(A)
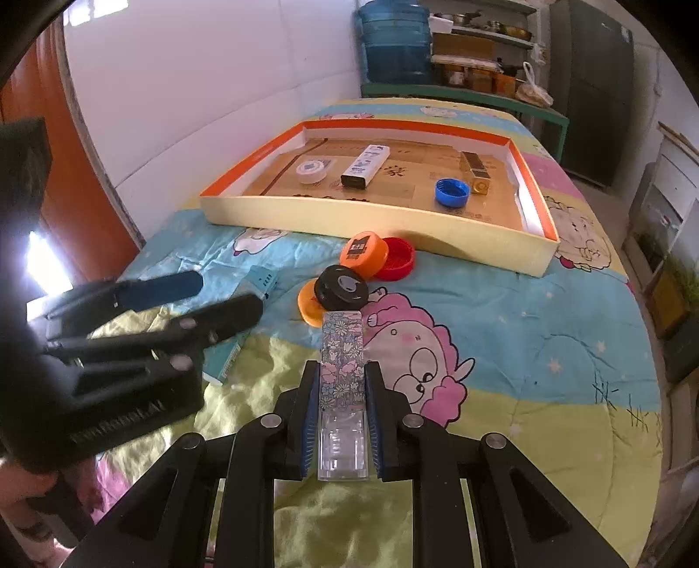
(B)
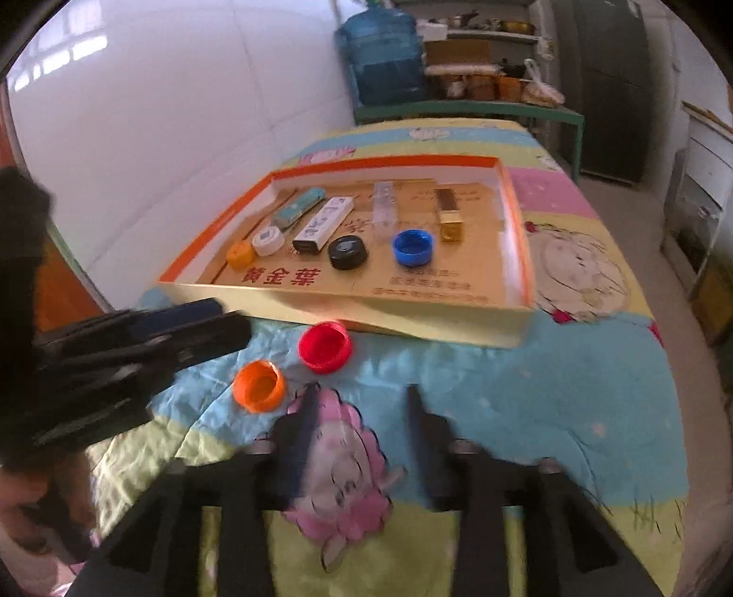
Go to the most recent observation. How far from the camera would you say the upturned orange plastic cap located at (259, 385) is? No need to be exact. I'd say 16 cm.
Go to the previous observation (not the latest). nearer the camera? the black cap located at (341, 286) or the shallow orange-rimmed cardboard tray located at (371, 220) The closer one is the black cap.
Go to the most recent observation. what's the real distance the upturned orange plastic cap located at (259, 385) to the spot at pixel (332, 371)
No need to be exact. They're about 5 cm apart.
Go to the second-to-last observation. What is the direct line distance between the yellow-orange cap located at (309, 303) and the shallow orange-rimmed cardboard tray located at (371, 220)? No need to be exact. ~7 cm
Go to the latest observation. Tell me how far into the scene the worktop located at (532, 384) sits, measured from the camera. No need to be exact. Around 13 cm.
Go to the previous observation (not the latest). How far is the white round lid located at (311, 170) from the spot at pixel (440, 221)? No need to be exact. It comes to 15 cm.
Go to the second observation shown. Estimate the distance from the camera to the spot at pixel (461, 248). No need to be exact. It's roughly 21 cm from the lens.
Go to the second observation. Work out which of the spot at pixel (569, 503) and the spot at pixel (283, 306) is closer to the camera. The spot at pixel (569, 503) is nearer the lens.
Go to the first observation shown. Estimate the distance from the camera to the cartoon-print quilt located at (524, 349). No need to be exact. Somewhere near 13 cm.
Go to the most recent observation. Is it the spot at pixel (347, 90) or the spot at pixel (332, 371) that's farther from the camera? I'd go with the spot at pixel (347, 90).
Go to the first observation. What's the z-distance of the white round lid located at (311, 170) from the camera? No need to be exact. I'd say 25 cm.
